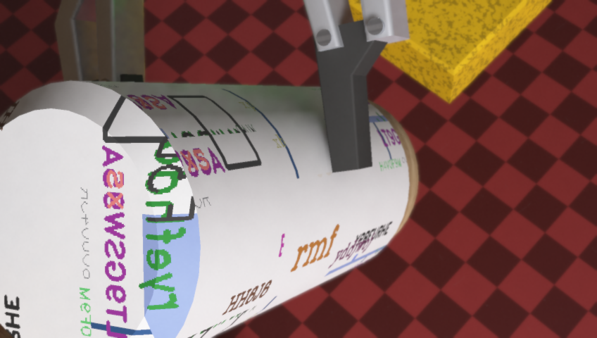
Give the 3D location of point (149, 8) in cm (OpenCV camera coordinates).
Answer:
(-27.6, -29.8, 143.2)

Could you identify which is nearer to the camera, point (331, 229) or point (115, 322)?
point (115, 322)

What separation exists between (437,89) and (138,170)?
27.7cm

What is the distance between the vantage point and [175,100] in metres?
0.177

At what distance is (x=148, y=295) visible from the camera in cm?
15.8

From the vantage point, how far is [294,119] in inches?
8.43

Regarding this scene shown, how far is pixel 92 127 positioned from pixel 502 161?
1.126 m

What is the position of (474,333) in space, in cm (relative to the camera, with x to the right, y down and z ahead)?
(25.2, 23.5, 110.6)

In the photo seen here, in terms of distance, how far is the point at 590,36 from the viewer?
51.93 inches

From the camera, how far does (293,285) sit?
0.693ft

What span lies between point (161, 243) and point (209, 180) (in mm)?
18

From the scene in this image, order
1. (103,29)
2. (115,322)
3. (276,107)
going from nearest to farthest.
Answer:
(115,322) → (276,107) → (103,29)

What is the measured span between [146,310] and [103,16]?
11.9 cm

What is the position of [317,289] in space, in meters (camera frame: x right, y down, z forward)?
(0.029, 0.179, 1.157)

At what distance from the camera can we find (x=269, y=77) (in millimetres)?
1338

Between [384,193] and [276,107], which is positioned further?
[384,193]

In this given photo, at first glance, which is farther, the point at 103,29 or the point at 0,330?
the point at 103,29

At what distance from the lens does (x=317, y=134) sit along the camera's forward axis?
0.219 metres

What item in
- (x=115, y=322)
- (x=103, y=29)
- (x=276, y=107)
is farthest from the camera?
(x=103, y=29)

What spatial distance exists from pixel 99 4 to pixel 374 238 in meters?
0.116

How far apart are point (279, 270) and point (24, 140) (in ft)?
0.222

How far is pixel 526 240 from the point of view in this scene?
1163mm

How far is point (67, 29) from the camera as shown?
9.96 inches
